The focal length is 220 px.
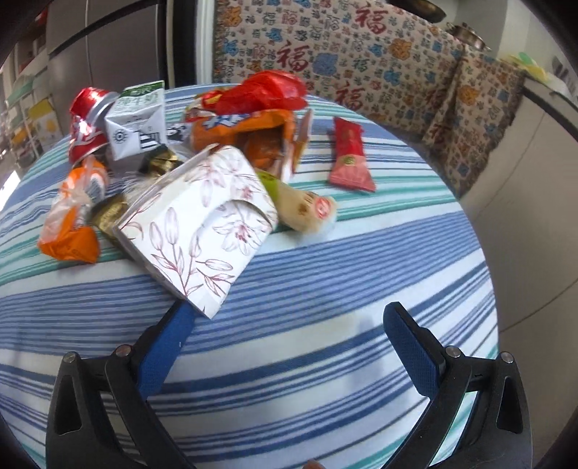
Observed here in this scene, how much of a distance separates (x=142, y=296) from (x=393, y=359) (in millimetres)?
156

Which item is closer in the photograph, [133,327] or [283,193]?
[133,327]

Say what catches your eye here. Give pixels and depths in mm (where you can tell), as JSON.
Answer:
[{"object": "orange wrapper", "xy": [72, 217]}, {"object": "orange snack bag", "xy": [250, 133], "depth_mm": 138}, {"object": "sausage wrapper", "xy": [305, 208], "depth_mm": 141}, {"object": "red packet", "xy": [350, 155], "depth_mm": 191}, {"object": "milk carton", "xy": [139, 121], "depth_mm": 121}, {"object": "white floral tissue box", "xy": [203, 224], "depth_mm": 114}]

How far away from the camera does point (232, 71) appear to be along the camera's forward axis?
673 mm

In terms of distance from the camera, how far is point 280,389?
0.307 feet

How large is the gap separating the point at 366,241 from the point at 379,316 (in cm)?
6.0

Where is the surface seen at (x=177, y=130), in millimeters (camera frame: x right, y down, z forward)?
(-88, -84, 149)

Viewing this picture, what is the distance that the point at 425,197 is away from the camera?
0.714 ft

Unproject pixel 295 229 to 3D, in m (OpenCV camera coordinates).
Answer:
(0.005, -0.003, 0.149)

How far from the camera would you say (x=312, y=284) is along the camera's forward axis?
134mm

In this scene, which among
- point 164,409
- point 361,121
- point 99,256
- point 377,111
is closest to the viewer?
point 164,409

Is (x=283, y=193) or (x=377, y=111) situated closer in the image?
(x=283, y=193)

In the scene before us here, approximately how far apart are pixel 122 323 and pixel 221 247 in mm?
79

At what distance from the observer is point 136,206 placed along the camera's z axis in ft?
0.293

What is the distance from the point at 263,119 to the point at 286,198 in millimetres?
56

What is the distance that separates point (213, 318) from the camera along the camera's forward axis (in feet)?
0.368

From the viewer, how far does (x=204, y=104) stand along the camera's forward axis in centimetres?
16.8

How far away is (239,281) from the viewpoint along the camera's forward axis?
128 mm
